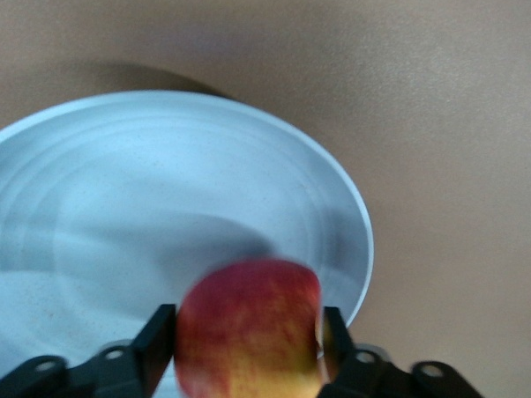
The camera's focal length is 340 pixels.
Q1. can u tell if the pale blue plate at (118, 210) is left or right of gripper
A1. left

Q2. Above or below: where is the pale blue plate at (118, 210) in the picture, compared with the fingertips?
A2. above

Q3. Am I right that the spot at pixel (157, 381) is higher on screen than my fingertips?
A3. no

